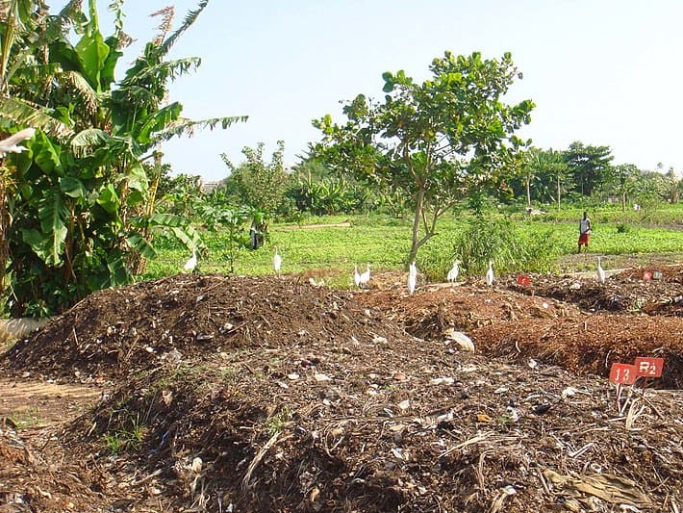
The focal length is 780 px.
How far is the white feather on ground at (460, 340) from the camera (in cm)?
729.3
